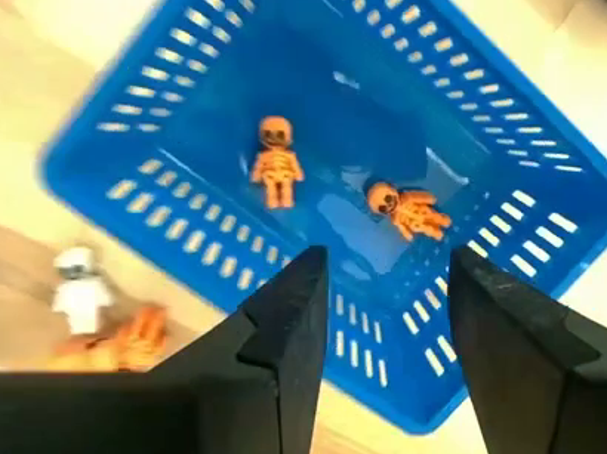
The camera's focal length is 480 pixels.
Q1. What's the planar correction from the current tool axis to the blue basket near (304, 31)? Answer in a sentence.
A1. To center the blue basket near (304, 31) on the tool axis, the gripper moves 29 millimetres to the left and 49 millimetres up.

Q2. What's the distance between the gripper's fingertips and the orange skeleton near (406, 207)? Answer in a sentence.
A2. The orange skeleton near (406, 207) is located 92 millimetres from the end effector's fingertips.

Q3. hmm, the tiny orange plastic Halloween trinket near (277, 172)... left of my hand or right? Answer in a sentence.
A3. Compared with the jaws, the tiny orange plastic Halloween trinket near (277, 172) is off to the left.

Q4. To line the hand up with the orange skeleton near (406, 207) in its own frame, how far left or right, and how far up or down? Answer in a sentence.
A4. In the gripper's own frame, pointing the fingers straight at the orange skeleton near (406, 207) calls for a shift of 12 millimetres to the right and 20 millimetres down.

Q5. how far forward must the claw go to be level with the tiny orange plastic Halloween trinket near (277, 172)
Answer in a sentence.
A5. The approach depth from the fingertips to the tiny orange plastic Halloween trinket near (277, 172) is about 81 millimetres.

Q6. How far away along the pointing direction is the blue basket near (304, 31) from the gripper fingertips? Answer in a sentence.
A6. Projected onto the approach axis, the distance from the fingertips to the blue basket near (304, 31) comes to 100 millimetres.

